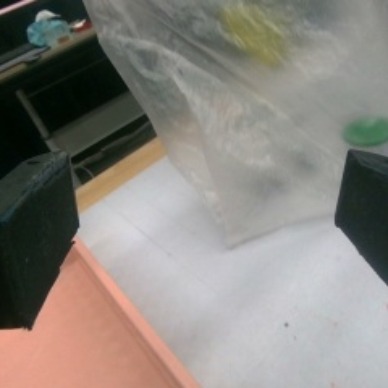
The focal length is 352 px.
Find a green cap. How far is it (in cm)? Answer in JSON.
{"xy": [371, 130], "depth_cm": 27.6}
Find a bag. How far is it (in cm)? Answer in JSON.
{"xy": [283, 104], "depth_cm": 27.1}
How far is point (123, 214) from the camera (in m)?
0.386
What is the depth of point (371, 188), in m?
0.091
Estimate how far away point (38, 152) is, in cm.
160.0
